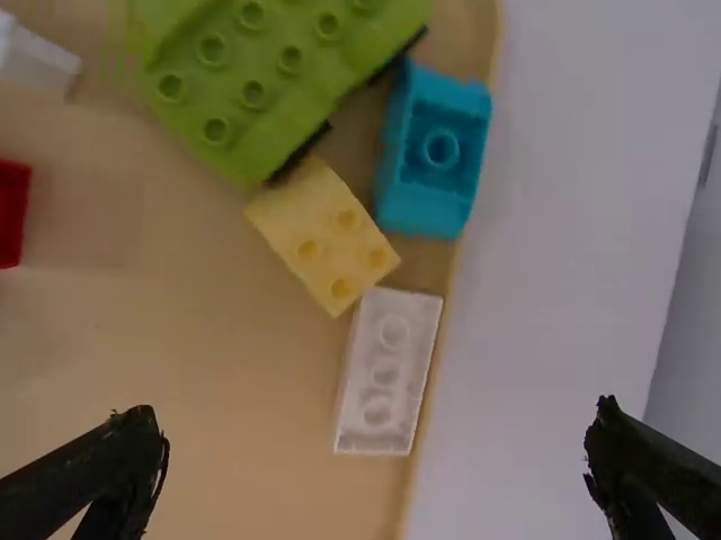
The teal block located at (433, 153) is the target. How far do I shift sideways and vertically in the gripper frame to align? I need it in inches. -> right: 0.9, up: 1.7
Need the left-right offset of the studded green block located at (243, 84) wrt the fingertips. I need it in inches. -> left: 1.5
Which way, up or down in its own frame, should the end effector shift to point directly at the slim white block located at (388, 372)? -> down
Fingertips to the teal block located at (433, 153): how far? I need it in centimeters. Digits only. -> 10.0
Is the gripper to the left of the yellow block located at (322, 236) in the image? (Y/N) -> N
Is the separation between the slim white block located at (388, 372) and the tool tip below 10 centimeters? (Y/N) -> Y
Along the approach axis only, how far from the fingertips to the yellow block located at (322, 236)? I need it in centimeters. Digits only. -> 6.6
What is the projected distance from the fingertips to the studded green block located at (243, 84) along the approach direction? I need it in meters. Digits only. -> 0.071
